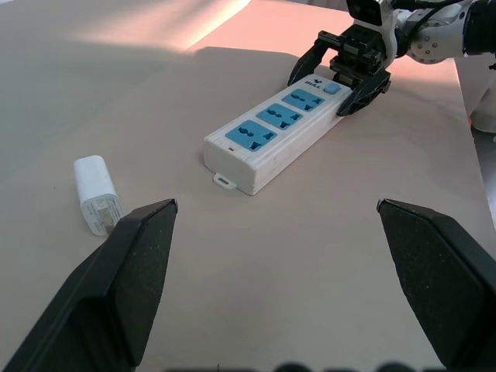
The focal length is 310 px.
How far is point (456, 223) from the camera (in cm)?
7.2
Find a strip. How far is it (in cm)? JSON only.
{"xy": [274, 129], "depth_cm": 27.3}
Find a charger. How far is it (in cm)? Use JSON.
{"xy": [97, 195], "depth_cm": 20.9}
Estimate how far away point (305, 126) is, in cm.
28.1
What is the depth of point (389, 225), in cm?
9.6
